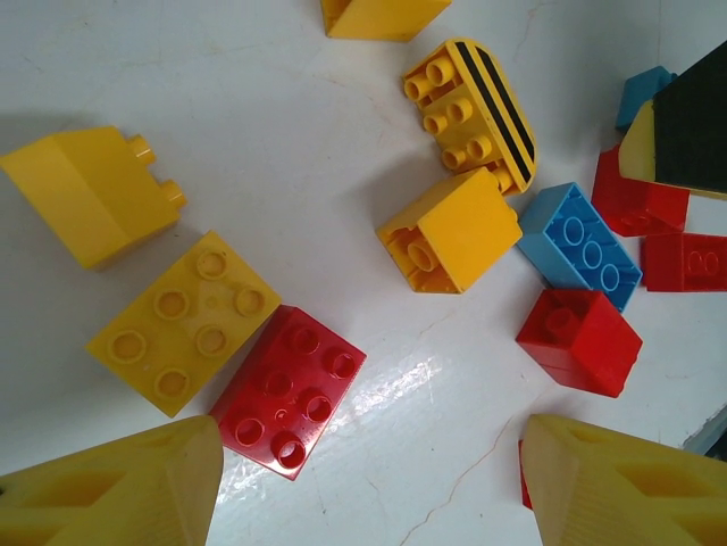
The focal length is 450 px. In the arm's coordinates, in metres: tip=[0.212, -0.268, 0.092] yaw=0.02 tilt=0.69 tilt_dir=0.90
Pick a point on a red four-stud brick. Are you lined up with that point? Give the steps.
Red four-stud brick: at (287, 390)
Spot straight below the gripper: (290, 391)
Gap right in the picture ≈ -0.001 m
Gap up in the picture ≈ 0.001 m
Picture right, in the arm's axes = (cos(yaw), sin(yaw)) = (cos(0.02), sin(0.02)) = (1.000, 0.020)
Picture up, in the arm's axes = (-sin(yaw), cos(yaw)) = (-0.020, 1.000)
Move = gap right × picture right + gap up × picture up = -0.001 × (1.000, 0.020) + 0.001 × (-0.020, 1.000) = (-0.001, 0.001) m
Goal = tip + move = (0.212, -0.268) + (-0.001, 0.001) = (0.211, -0.267) m
Distance to move = √((-0.001)² + 0.001²) = 0.001 m
Lined up (within 0.02 m)? 0.001 < 0.02, so yes
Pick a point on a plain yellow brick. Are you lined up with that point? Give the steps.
Plain yellow brick: at (449, 233)
Spot straight below the gripper: (290, 391)
Gap right in the picture ≈ 0.054 m
Gap up in the picture ≈ 0.053 m
Picture right, in the arm's axes = (cos(yaw), sin(yaw)) = (cos(0.02), sin(0.02)) = (1.000, 0.020)
Picture up, in the arm's axes = (-sin(yaw), cos(yaw)) = (-0.020, 1.000)
Move = gap right × picture right + gap up × picture up = 0.054 × (1.000, 0.020) + 0.053 × (-0.020, 1.000) = (0.053, 0.054) m
Goal = tip + move = (0.212, -0.268) + (0.053, 0.054) = (0.265, -0.214) m
Distance to move = √(0.053² + 0.054²) = 0.076 m
Lined up (within 0.02 m)? 0.076 ≥ 0.02, so no
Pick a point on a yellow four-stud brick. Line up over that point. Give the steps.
Yellow four-stud brick: at (182, 322)
Spot straight below the gripper: (290, 391)
Gap right in the picture ≈ -0.033 m
Gap up in the picture ≈ 0.024 m
Picture right, in the arm's axes = (cos(yaw), sin(yaw)) = (cos(0.02), sin(0.02)) = (1.000, 0.020)
Picture up, in the arm's axes = (-sin(yaw), cos(yaw)) = (-0.020, 1.000)
Move = gap right × picture right + gap up × picture up = -0.033 × (1.000, 0.020) + 0.024 × (-0.020, 1.000) = (-0.033, 0.023) m
Goal = tip + move = (0.212, -0.268) + (-0.033, 0.023) = (0.179, -0.245) m
Distance to move = √((-0.033)² + 0.023²) = 0.040 m
Lined up before moving (within 0.02 m)? 0.040 ≥ 0.02, so no
